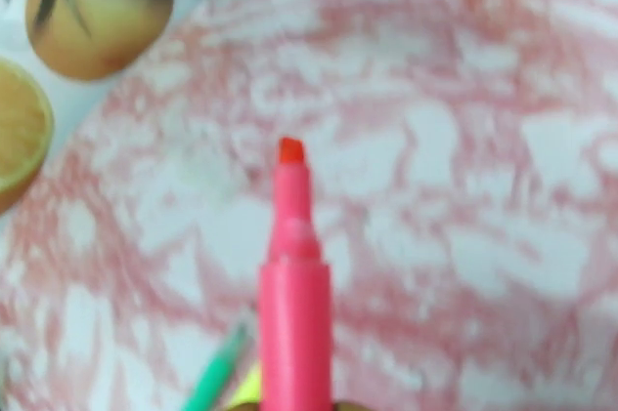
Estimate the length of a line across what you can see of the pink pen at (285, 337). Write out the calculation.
Physical size ≈ 1.4 cm
Edges: (260, 337), (331, 337)
Size in the image = 331 - 260 = 71 px
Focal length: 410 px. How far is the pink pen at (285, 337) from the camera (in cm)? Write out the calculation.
Distance = focal length × physical size / size in the image = 410 × 1.4 / 71 = 8.1 cm
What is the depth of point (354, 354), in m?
0.213
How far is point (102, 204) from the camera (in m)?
0.380
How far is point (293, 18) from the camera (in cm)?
42.8
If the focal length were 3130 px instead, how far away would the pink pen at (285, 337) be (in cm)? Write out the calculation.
Distance = focal length × physical size / size in the image = 3130 × 1.4 / 71 = 61.7 cm
